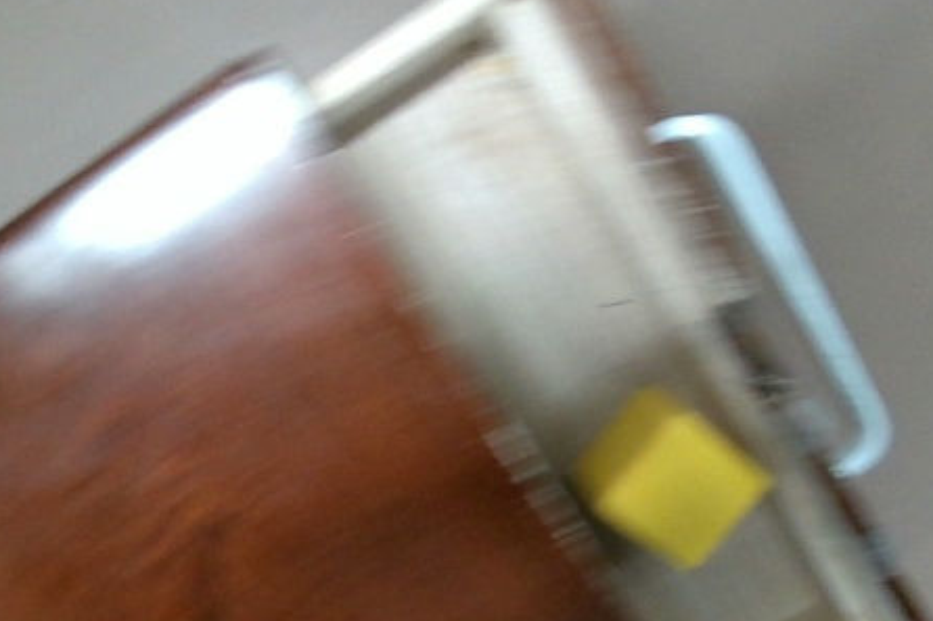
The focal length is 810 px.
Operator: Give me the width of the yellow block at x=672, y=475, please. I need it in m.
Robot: 0.07 meters.
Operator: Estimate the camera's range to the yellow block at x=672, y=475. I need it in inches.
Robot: 12 inches.
